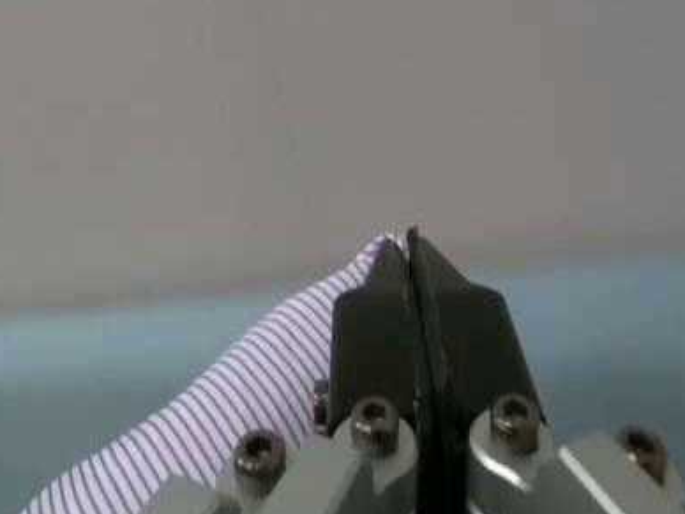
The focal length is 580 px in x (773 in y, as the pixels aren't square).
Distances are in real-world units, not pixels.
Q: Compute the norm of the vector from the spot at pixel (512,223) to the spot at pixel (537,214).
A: Somewhere around 0.028 meters.
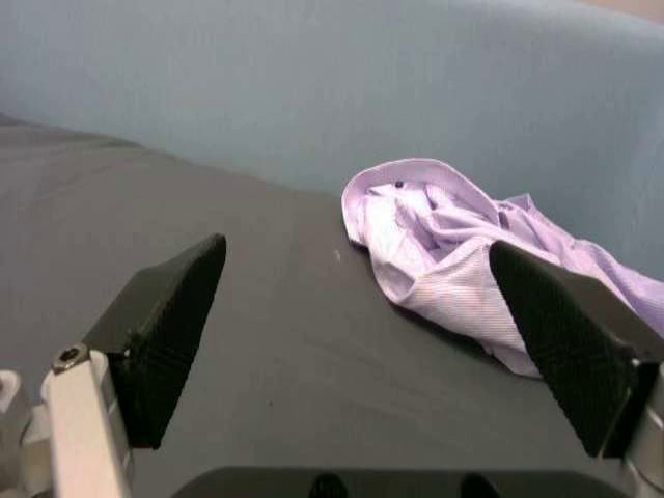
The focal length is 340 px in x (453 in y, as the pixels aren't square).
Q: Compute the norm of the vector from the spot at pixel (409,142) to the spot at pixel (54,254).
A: Somewhere around 0.613 meters.
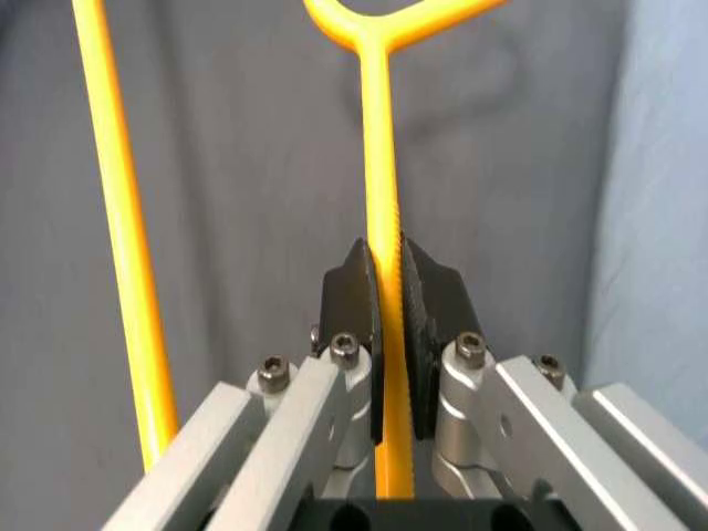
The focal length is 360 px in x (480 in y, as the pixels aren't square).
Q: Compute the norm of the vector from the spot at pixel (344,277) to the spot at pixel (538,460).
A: Somewhere around 0.066 meters.
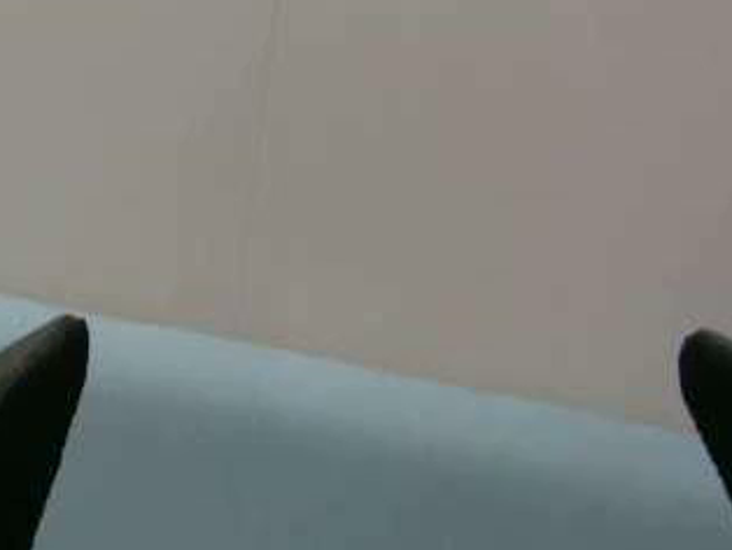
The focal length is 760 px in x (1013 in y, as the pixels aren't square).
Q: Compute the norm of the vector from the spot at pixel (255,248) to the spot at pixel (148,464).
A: Somewhere around 0.216 meters.
